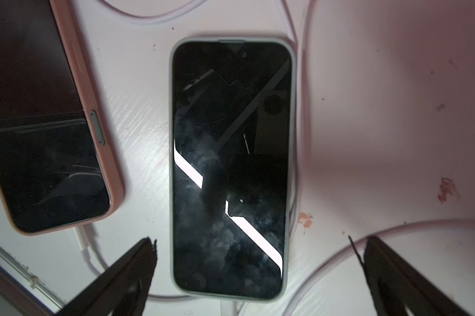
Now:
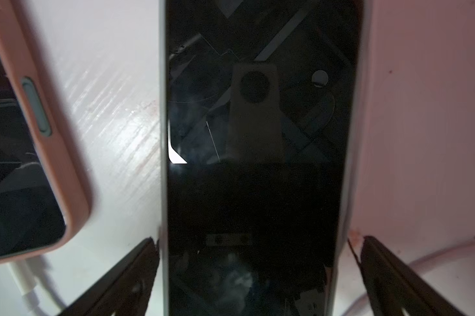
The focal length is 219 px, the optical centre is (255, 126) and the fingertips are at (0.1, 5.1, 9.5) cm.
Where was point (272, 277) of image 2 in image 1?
[243, 243]
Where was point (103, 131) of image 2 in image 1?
[134, 142]
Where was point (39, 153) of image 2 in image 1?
[97, 156]
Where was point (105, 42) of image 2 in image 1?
[137, 87]
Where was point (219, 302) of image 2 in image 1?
[207, 260]
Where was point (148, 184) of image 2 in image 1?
[162, 177]
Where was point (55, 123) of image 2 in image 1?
[106, 138]
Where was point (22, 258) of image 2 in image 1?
[81, 224]
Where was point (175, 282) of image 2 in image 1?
[177, 245]
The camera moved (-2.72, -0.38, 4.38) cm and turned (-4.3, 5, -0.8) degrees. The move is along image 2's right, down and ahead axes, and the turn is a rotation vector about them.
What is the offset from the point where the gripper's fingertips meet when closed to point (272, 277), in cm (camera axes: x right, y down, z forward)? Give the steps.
In image 1: (243, 243)
Lens distortion: small
Corrected for the turn = (243, 243) rotated by (4.3, -5, 0.8) degrees = (223, 223)
Shift in y = 223 - 277 = -54 px
Pixels from centre = 223 - 126 = 97 px
Depth = (focal length × move down - pixels from centre × move ahead) / shift = (219 × (-0.38) - 97 × 4.38) / (-54) = (-83.22 - 424.86) / (-54) = -508.08 / (-54) = 9.4 cm
Right of the camera ≈ 0.8 cm
Down from the camera ≈ 6.1 cm
From the fingertips = (right, down, depth) - fingertips = (0.8, 6.1, 9.4) - (0.1, 5.1, 9.5) = (0.7, 1.0, -0.1) cm
Between the fingers? yes
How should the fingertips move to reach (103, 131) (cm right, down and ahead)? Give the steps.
In image 1: (134, 142)
Lens distortion: small
Corrected for the turn = (134, 142) rotated by (4.3, -5, 0.8) degrees = (108, 124)
Shift in y = 124 - 131 = -7 px, too small to triangulate
Depth by eye ≈ 9.0 cm
Right of the camera = (x - centre x) × depth / focal length = (103 - 255) × 9.0 / 219 = -6.2 cm
Down from the camera = (y - centre y) × depth / focal length = (131 - 126) × 9.0 / 219 = 0.2 cm
From the fingertips = (right, down, depth) - fingertips = (-6.2, 0.2, 9.0) - (0.1, 5.1, 9.5) = (-6.3, -4.9, -0.5) cm
Between the fingers? no
